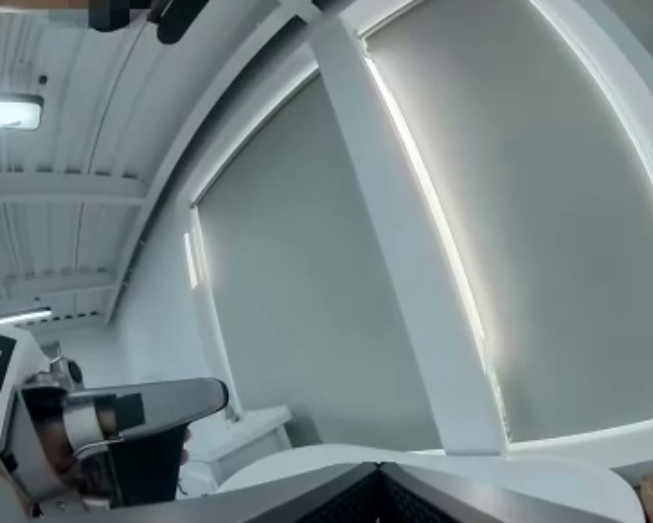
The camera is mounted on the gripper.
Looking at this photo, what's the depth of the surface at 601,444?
About 48.3 centimetres.

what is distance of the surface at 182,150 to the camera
The camera is 193.8 centimetres from the surface at 182,150.

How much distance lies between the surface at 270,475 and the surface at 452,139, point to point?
Around 154.1 centimetres.

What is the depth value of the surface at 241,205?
That's 185.1 centimetres.

